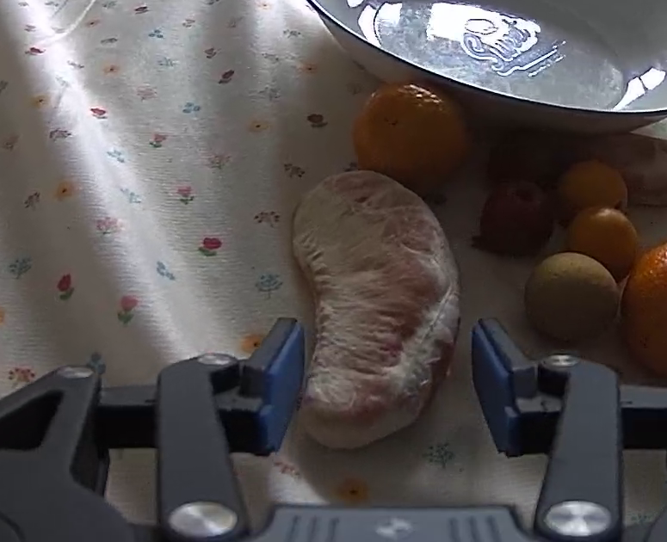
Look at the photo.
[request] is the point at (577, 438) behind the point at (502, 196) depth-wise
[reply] nope
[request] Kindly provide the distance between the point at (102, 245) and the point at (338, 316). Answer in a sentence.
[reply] A straight line from the point at (102, 245) to the point at (338, 316) would be 0.075 m long.
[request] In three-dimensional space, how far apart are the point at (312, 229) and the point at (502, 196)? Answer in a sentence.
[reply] The real-world distance between the point at (312, 229) and the point at (502, 196) is approximately 0.062 m.
